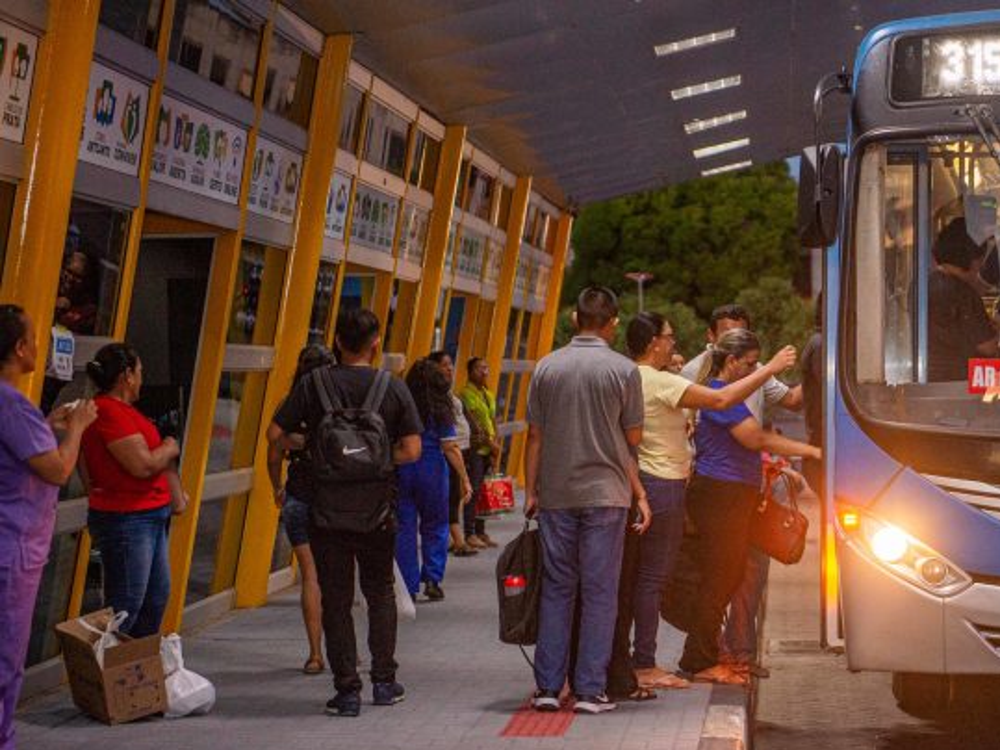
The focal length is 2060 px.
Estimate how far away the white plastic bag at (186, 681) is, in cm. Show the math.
Endpoints: (175, 633), (182, 717)
True size ~ 38.3 cm
Size in the image = sqrt((182 - 175)**2 + (717 - 633)**2) = 84 px
Depth = focal length * true size / size in the image = 2060 * 38.3 / 84 = 939.3 cm
